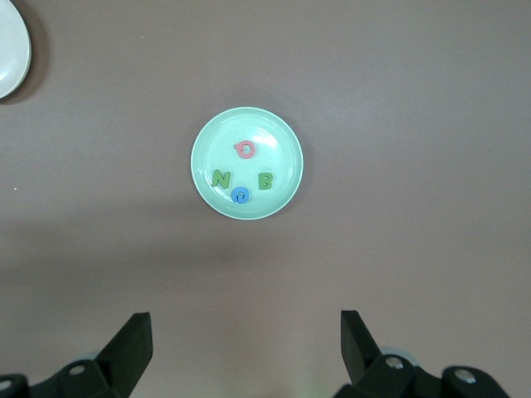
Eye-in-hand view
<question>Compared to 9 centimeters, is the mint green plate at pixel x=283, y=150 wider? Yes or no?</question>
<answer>Yes.</answer>
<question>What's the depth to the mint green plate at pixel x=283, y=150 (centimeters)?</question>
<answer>Depth: 57.9 centimeters.</answer>
